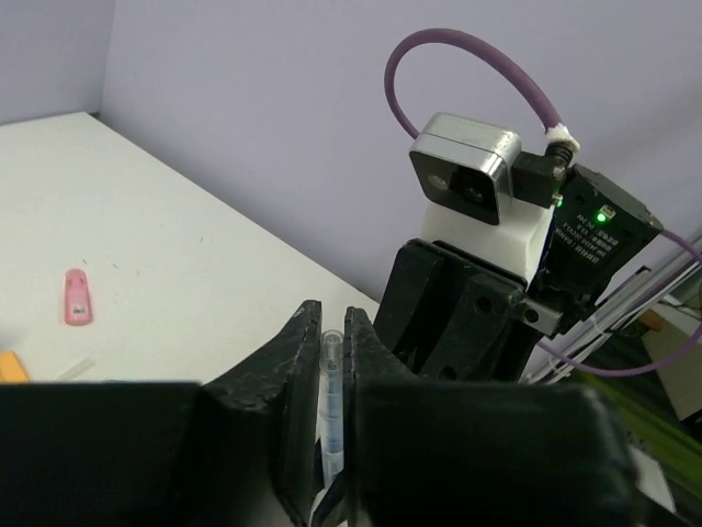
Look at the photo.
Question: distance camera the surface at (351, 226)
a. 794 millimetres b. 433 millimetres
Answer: a

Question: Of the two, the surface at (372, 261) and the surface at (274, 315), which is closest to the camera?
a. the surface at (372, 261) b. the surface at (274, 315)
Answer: b

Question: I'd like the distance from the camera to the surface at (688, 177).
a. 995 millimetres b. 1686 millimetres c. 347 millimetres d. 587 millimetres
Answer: d

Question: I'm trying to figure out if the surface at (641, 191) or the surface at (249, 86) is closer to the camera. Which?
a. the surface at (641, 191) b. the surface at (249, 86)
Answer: a

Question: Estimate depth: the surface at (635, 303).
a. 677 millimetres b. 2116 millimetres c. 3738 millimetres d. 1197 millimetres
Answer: a

